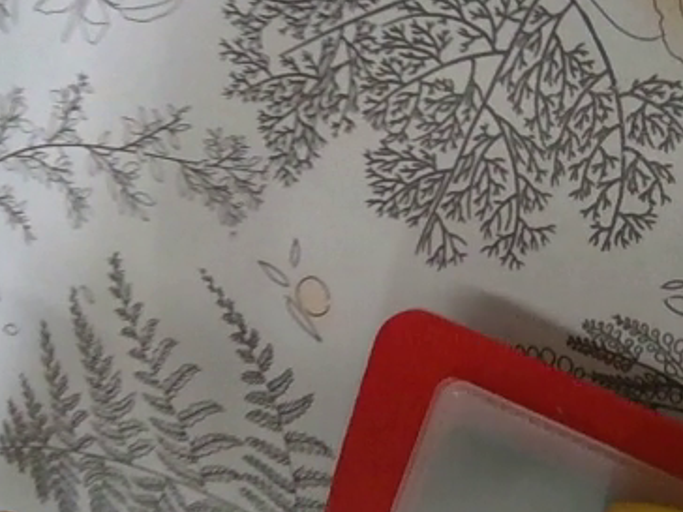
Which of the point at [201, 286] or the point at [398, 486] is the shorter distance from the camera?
The point at [398, 486]
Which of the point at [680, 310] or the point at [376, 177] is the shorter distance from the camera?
The point at [680, 310]
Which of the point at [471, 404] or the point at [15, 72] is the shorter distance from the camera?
The point at [471, 404]
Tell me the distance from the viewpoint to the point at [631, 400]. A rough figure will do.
10 cm
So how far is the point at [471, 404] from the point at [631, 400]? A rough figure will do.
2 cm
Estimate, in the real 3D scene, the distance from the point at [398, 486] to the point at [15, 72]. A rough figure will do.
13 cm
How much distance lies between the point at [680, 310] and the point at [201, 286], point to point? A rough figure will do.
9 cm
